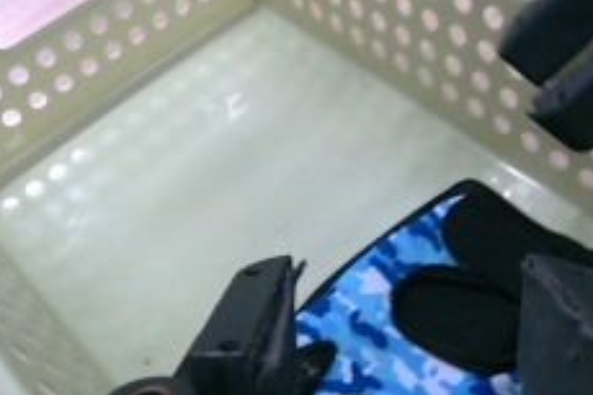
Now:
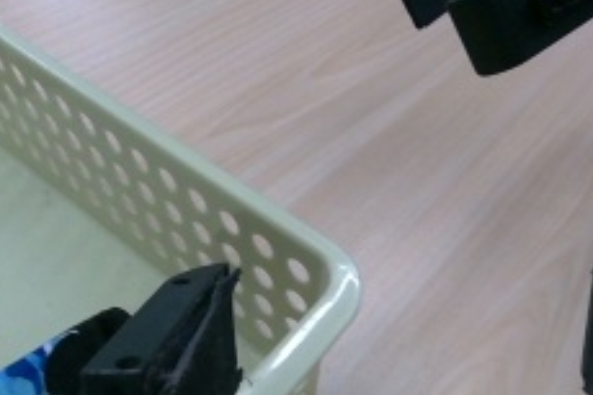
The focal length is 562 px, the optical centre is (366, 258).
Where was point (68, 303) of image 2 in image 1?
[411, 176]
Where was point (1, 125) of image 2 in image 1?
[320, 11]
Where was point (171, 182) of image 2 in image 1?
hidden
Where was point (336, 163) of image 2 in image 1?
out of view
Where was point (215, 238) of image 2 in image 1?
out of view
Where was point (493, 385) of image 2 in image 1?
out of view
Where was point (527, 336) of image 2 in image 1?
out of view
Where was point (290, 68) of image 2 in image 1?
out of view
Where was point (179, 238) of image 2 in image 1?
hidden
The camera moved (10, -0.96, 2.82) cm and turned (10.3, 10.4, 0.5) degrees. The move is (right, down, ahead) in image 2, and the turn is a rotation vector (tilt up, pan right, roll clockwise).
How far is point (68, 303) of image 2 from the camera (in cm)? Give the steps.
Same point in image 1: (411, 176)
Lens distortion: small
With the camera's turn undone = (411, 176) rotated by (-10.3, -10.4, -0.5) degrees = (308, 278)
Shift in x = 308 − 68 = 240 px
Pixels from centre = 308 − 366 = -58 px
Depth = (focal length × move right − pixels from centre × move ahead) ÷ shift = (562 × 10 − (-58) × 2.82) ÷ 240 = (5620 − (-163.56)) ÷ 240 = 5783.56 ÷ 240 = 24.1 cm
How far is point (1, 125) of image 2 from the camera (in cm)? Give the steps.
Same point in image 1: (320, 11)
Lens distortion: small
With the camera's turn undone = (320, 11) rotated by (-10.3, -10.4, -0.5) degrees = (219, 119)
Shift in x = 219 − 1 = 218 px
Pixels from centre = 219 − 366 = -147 px
Depth = (focal length × move right − pixels from centre × move ahead) ÷ shift = (562 × 10 − (-147) × 2.82) ÷ 218 = (5620 − (-414.54)) ÷ 218 = 6034.54 ÷ 218 = 27.7 cm
